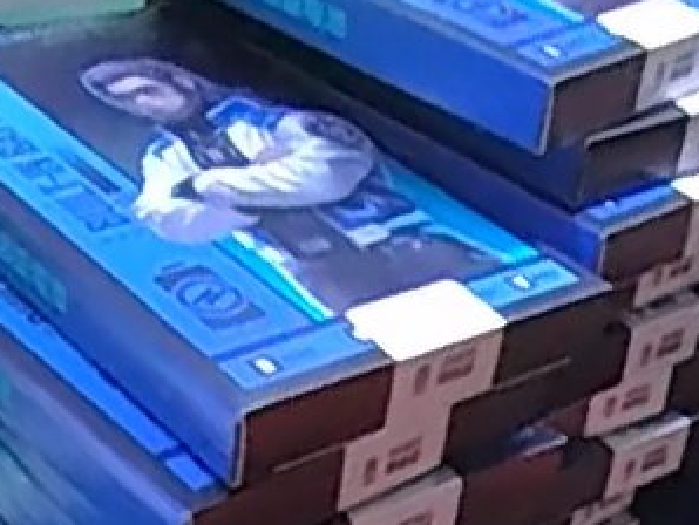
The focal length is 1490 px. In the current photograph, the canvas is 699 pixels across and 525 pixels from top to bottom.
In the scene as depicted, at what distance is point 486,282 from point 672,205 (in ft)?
0.205

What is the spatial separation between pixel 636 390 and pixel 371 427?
0.116m

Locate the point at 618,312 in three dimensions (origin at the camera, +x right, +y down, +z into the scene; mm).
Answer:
(64, 12, 350)

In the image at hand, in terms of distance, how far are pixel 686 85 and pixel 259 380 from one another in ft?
0.453

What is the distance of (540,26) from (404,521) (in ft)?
0.355

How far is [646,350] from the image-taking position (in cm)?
36.2

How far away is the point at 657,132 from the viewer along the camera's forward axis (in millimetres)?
336

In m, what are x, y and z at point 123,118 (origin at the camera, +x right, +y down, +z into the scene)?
(-0.052, -0.033, 0.345)

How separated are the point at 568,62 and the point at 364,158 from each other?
58mm

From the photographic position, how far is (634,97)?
325 mm

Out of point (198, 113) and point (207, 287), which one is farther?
point (198, 113)

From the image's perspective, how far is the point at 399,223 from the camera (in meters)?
0.317

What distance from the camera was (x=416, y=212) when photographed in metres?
0.323

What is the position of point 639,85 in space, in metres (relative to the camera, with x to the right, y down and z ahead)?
(0.063, -0.038, 0.324)

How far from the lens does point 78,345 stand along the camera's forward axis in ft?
0.950

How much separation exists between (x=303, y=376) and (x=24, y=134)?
0.104m

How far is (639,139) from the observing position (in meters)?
0.333

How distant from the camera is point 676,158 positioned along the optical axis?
34.3 centimetres

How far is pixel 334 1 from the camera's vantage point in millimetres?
329
